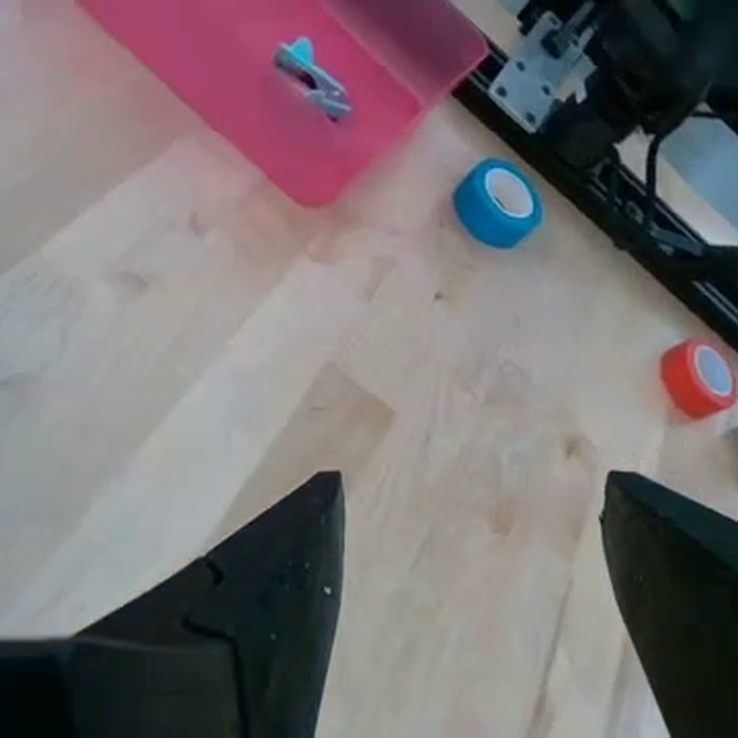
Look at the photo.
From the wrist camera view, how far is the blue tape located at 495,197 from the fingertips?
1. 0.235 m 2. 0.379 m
2.

